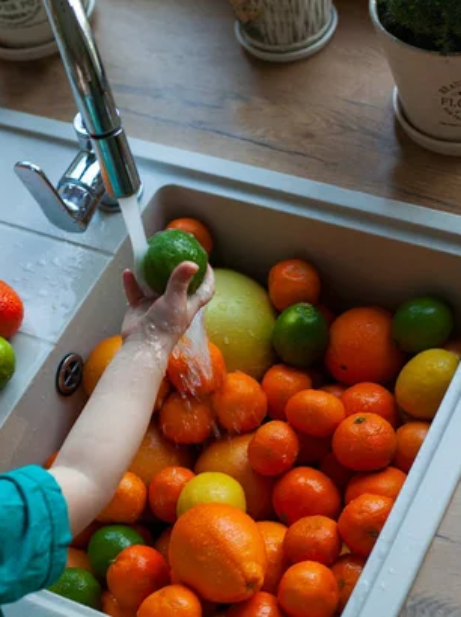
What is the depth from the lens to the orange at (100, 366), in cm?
116.8
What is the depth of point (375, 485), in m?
1.025
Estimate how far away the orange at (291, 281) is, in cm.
120.2
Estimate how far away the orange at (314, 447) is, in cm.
113.3
